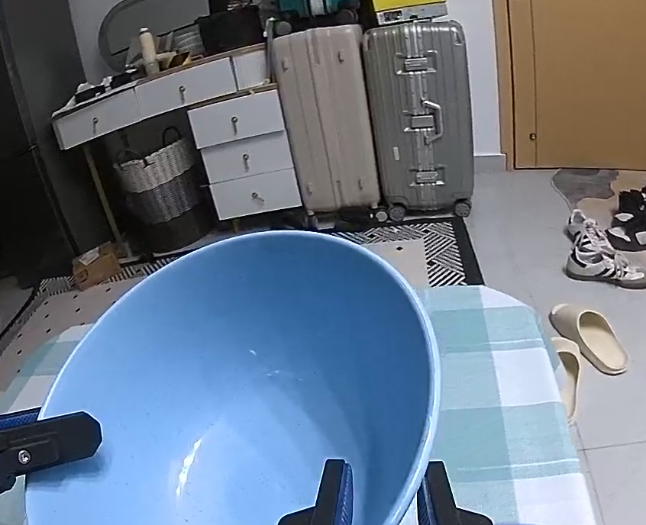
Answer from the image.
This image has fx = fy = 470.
From where the picture was taken, the point at column 322, row 16 is about 1.68 metres away.
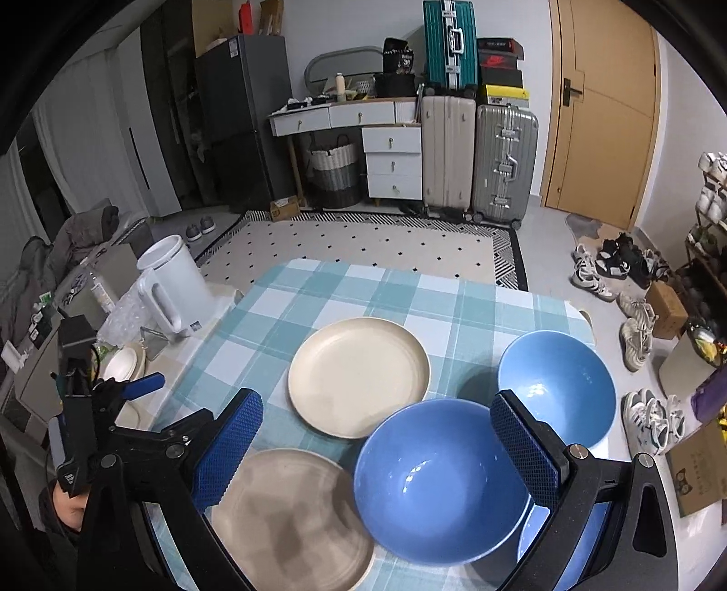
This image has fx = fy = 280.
From where the picture was taken, the point at column 287, row 196 is about 2.19 metres away.
